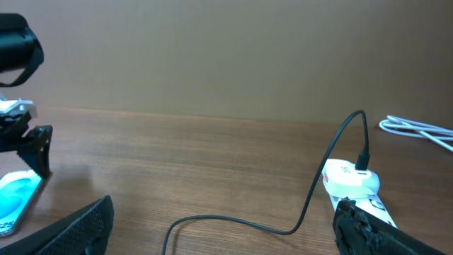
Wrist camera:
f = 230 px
Measured along the approach axis, the fingertips are short of the phone @ (21, 183) by 22 cm.
Measured left/right from the fingertips, the phone @ (21, 183) sits 33 cm to the left.
